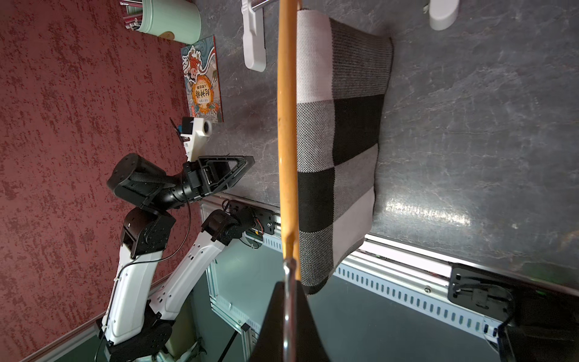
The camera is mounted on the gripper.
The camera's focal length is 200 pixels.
Between the surface at (x=456, y=52) and the surface at (x=170, y=26), which is at greater depth?
Answer: The surface at (x=170, y=26)
Between the surface at (x=85, y=203) and the surface at (x=175, y=43), which is at greater depth?
Answer: The surface at (x=175, y=43)
Between the surface at (x=235, y=128) and the surface at (x=491, y=247), which is at greater depth?
Answer: The surface at (x=235, y=128)
If I'm looking through this camera, how far away is the surface at (x=447, y=24)? (Unit: millimeters)
Answer: 289 millimetres
